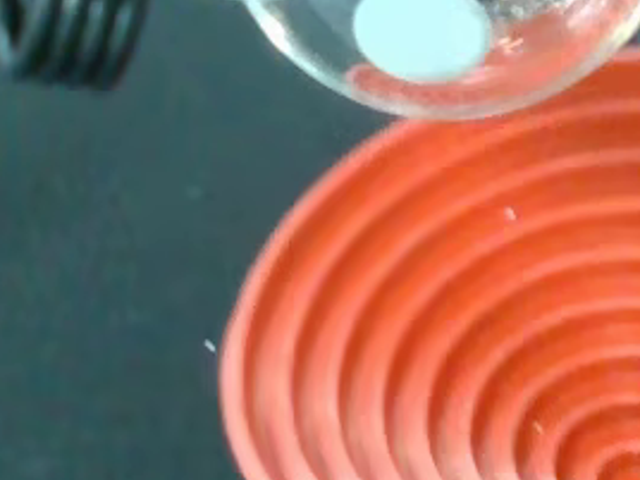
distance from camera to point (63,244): 30.9 centimeters
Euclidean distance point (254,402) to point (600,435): 5.0 centimeters
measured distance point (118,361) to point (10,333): 2.9 centimeters
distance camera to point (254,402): 19.0 centimeters
